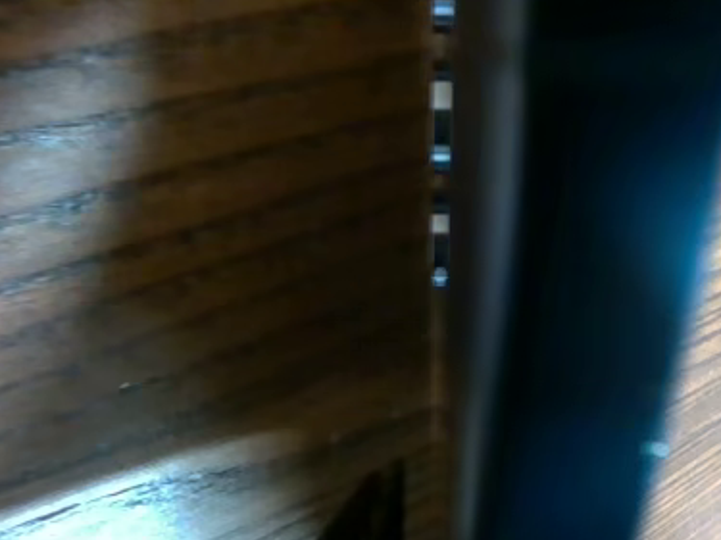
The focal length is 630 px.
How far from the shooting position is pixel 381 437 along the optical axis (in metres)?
0.112

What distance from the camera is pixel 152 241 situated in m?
0.080

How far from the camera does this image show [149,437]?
0.089 metres

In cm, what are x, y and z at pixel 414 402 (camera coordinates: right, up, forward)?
(1.0, -2.4, 11.3)

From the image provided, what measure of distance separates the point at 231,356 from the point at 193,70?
3.8cm

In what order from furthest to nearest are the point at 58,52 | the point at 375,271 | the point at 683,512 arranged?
the point at 683,512 → the point at 375,271 → the point at 58,52

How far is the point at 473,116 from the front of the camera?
3.50 inches

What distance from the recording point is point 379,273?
0.322ft

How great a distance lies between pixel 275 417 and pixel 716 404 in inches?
6.12

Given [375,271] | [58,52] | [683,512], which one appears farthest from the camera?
[683,512]

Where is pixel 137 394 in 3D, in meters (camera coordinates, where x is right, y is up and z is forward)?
(-0.029, -0.016, 0.086)

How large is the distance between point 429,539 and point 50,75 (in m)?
0.109

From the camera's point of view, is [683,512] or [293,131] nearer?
[293,131]

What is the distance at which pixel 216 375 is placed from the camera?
0.091m

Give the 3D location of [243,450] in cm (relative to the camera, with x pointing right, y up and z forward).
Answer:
(-1.7, -2.8, 9.8)

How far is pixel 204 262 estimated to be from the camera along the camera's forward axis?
8.4 centimetres

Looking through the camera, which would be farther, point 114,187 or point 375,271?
point 375,271

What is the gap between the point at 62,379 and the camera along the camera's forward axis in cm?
8.1

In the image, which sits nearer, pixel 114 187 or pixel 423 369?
pixel 114 187

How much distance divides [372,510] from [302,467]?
19 mm

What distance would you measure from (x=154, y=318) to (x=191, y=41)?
0.034m

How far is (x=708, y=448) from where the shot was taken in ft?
0.642
